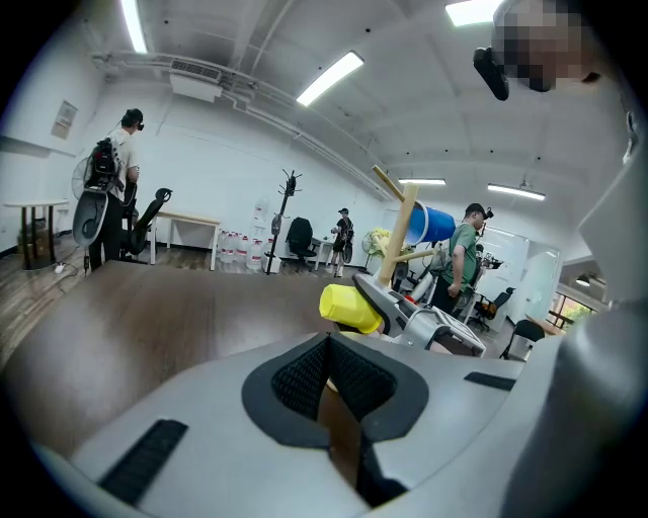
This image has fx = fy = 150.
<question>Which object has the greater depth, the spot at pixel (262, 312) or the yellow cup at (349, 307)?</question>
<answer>The spot at pixel (262, 312).</answer>
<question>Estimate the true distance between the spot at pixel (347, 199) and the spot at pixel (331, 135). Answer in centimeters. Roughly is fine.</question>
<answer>Around 174 centimeters.</answer>
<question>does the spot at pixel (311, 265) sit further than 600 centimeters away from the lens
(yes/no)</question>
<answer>No.</answer>
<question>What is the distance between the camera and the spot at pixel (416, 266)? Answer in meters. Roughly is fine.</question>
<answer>Around 3.94 meters.</answer>
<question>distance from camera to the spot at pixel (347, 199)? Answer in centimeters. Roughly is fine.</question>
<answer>Around 412 centimeters.</answer>
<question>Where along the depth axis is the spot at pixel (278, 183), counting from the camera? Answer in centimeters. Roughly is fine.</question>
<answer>Around 295 centimeters.</answer>
